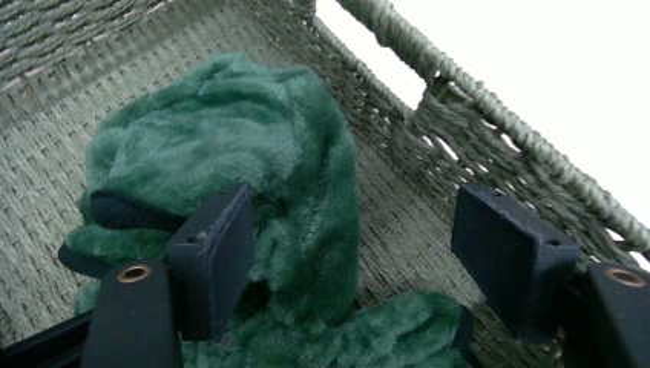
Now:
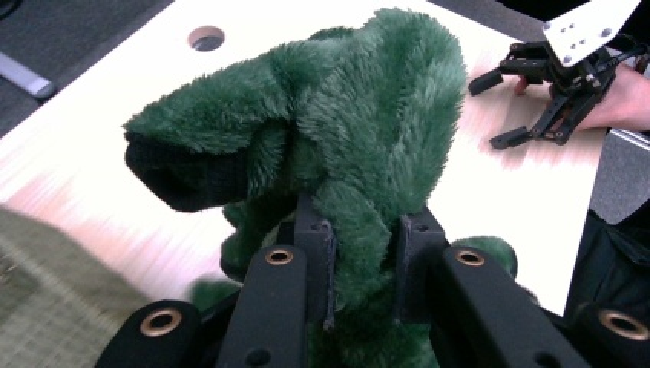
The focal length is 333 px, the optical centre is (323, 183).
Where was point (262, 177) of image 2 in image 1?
moved
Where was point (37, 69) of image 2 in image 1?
out of view
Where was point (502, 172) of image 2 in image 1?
out of view
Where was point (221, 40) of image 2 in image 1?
out of view
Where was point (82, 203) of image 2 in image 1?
out of view
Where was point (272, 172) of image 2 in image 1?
moved
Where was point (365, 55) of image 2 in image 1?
moved
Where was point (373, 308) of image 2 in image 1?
moved
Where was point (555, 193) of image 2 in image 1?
out of view
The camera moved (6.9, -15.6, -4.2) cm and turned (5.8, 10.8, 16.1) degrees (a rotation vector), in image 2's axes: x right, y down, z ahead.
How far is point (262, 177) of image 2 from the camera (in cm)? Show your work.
Match in image 1: it moved, so can't triangulate
Estimated depth ≈ 10.4 cm
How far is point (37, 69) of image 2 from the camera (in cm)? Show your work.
Match in image 1: out of view, so can't triangulate
Estimated depth ≈ 123.2 cm
